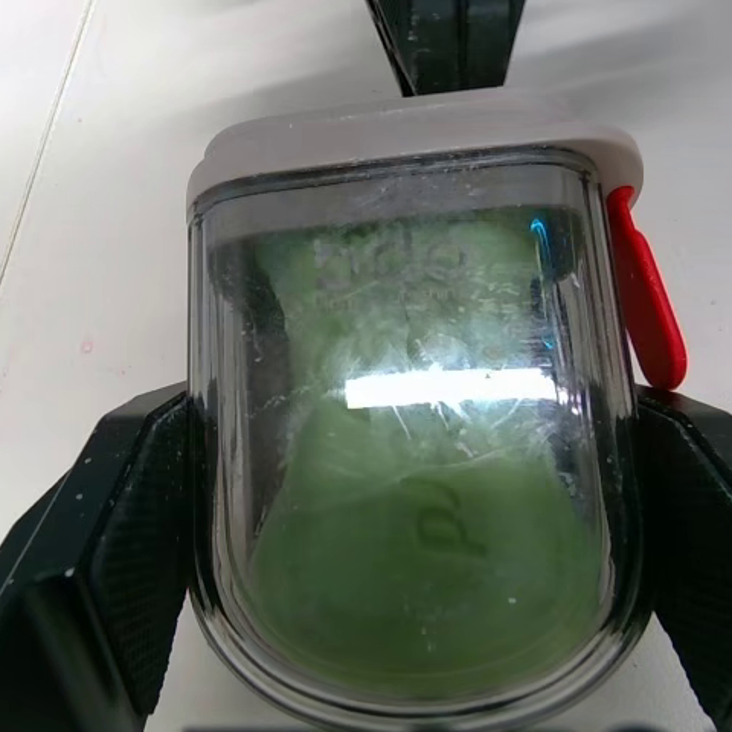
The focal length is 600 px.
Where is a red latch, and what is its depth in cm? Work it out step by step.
Position in the image: (644, 313)
Opposite edges: (609, 195), (674, 389)
Size in pixels = √((674 − 609)² + (389 − 195)²) = 205 px
Actual size ≈ 3.0 cm
Distance = focal length × actual size / size in pixels = 600 × 3.0 / 205 = 8.8 cm
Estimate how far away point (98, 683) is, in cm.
6.2
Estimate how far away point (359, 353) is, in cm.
8.0
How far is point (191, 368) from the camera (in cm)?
8.8
